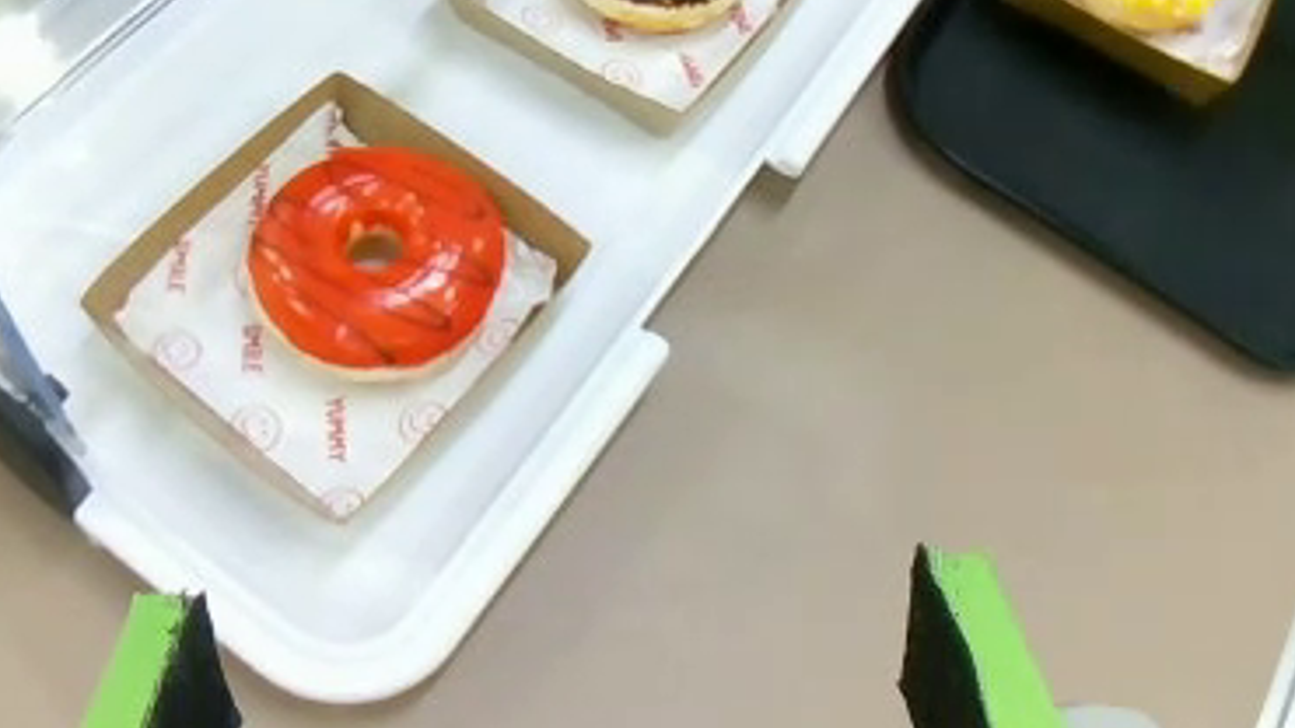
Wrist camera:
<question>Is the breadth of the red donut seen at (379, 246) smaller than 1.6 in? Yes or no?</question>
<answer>No.</answer>
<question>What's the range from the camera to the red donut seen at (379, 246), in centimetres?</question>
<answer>46.7 cm.</answer>
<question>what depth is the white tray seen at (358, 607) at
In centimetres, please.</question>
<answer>41.8 cm.</answer>
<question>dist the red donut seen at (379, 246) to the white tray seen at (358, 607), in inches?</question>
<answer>5.2 in.</answer>
